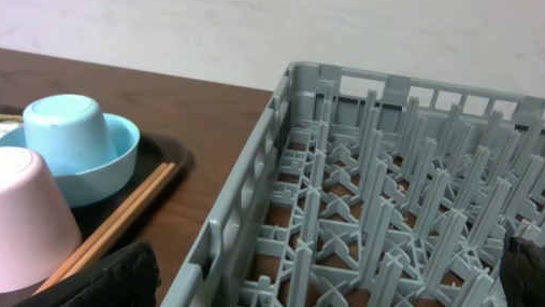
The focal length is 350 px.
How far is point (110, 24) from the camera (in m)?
0.597
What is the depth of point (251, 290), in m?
0.257
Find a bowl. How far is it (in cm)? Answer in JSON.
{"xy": [29, 228], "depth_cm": 23.6}
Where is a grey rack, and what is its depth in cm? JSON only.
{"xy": [363, 254], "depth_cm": 28.4}
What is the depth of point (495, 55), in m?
0.547
